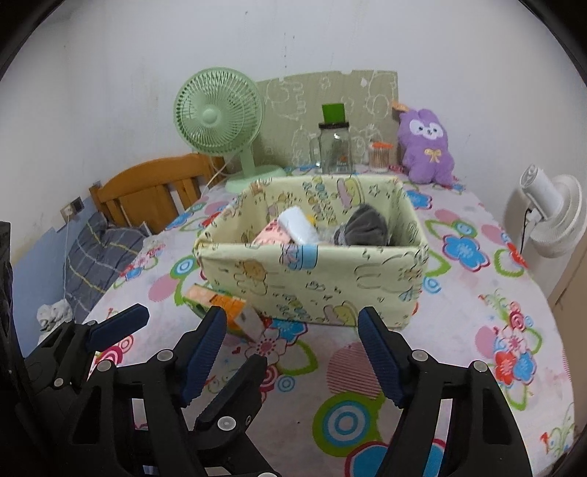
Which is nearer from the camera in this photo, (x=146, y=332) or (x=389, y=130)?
(x=146, y=332)

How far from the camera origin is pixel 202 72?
335mm

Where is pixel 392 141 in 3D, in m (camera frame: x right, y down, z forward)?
(0.283, -0.312, 0.539)

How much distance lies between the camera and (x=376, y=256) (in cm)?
14.5

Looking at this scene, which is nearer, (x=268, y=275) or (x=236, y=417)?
(x=236, y=417)

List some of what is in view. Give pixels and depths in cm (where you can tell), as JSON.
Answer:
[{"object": "white packet", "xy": [297, 226], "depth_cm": 22.8}, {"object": "cotton swab tub", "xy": [380, 158], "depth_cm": 50.6}, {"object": "white fan", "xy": [550, 217]}, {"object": "purple plush toy", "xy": [427, 147], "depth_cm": 41.4}, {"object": "pink pack", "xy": [273, 235], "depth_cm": 24.3}, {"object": "glass jar", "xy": [336, 149]}]

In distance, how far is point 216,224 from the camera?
0.716 ft

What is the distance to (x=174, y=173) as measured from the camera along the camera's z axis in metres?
0.73

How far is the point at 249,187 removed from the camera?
11.11 inches

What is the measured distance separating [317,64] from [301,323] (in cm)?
62.4

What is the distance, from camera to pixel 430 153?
1.354ft

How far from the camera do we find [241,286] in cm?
19.9

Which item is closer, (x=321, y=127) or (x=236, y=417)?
(x=236, y=417)

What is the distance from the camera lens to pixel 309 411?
150mm

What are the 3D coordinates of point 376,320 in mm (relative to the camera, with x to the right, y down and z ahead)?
(41, 33, 100)

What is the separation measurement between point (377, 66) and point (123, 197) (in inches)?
46.88

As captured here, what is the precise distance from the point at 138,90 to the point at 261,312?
0.95m

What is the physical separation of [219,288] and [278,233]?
3.38 inches
